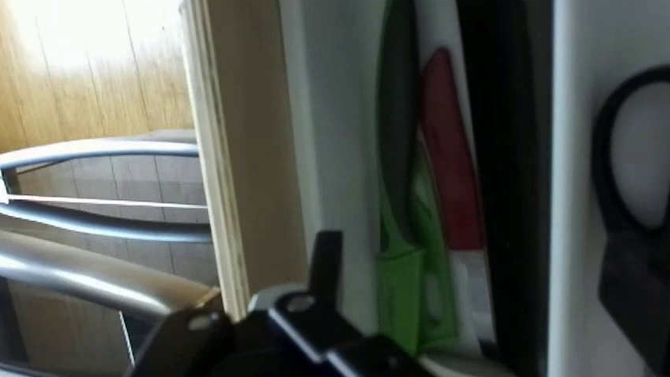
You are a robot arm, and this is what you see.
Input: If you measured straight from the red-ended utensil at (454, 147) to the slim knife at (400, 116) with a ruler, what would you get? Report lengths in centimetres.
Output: 2.6
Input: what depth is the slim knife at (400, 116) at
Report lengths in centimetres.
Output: 23.8
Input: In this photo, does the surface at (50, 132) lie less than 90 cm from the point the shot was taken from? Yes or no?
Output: No
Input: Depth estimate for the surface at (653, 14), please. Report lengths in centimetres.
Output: 18.8
